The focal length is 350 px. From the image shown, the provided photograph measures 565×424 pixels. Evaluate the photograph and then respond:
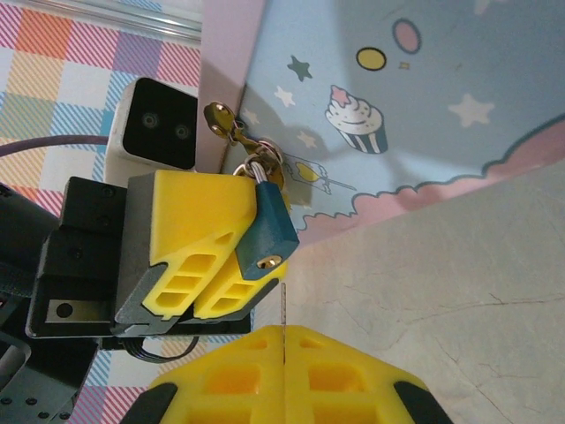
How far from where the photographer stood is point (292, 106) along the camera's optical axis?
9.2 cm

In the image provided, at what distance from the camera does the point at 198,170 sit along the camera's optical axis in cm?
16.7

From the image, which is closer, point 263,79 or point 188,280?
point 263,79

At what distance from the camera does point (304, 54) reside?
7.4cm

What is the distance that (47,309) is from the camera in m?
0.14

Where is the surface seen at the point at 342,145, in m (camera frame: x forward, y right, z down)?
(0.091, 0.017, -0.018)

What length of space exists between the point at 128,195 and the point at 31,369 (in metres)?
0.14

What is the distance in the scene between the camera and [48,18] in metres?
0.68

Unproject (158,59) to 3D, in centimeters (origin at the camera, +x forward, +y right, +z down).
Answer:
(73.1, -25.4, -32.6)

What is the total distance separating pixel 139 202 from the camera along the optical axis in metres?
0.13

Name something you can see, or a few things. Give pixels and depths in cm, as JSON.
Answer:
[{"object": "brass-coloured key", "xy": [221, 119], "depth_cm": 11.6}, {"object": "pale blue tin", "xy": [424, 97], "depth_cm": 6.5}]

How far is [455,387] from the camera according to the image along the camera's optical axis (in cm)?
16.3

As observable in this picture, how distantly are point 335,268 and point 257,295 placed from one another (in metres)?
0.18

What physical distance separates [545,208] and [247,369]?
0.13 metres

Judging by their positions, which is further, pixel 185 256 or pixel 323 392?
pixel 185 256

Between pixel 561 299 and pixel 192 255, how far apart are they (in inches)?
5.14

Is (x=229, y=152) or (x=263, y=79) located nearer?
(x=263, y=79)

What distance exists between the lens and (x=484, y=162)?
0.07 meters
